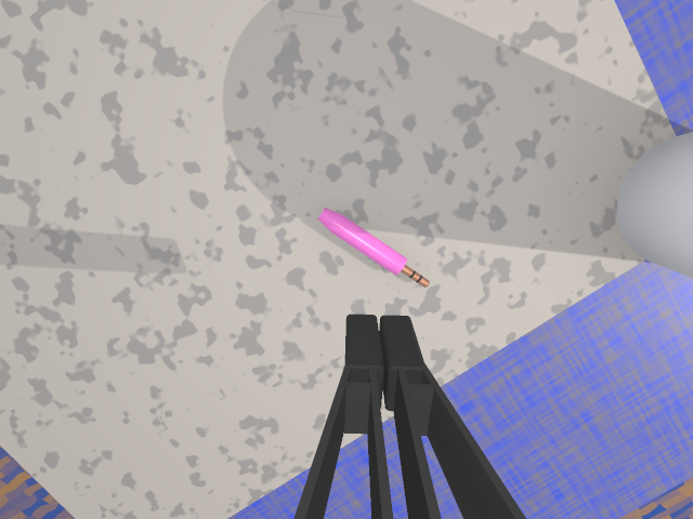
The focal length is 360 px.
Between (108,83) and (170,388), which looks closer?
(108,83)

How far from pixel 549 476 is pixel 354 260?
0.477 feet

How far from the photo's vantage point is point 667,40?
0.14 metres

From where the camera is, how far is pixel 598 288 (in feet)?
0.51

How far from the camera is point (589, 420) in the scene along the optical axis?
0.555 ft

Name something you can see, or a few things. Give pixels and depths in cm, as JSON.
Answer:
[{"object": "plug", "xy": [368, 244], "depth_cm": 14.1}]

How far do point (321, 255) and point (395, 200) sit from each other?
39 mm

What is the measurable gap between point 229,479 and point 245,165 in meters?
0.14

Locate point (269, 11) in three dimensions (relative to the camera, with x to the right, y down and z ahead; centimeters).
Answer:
(-2.9, -9.2, 13.1)

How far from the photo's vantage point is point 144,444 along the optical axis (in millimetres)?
164

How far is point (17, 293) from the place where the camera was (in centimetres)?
14.8

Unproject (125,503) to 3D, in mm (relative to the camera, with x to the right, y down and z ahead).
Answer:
(-105, 116, 169)

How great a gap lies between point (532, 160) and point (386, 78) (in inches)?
2.67

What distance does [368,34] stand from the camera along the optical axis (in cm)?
13.4

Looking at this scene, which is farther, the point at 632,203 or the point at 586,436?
the point at 586,436

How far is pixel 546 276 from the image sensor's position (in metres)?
0.15

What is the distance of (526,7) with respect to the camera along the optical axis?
0.13 m
